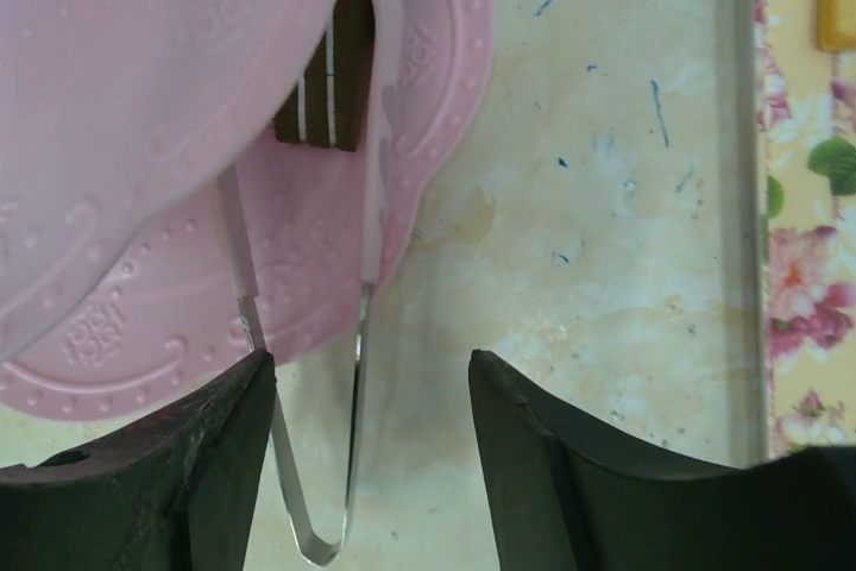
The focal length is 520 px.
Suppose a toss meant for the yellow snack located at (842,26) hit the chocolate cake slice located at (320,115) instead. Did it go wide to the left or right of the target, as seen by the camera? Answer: left
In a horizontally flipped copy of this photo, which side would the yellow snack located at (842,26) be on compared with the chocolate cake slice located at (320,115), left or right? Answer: left
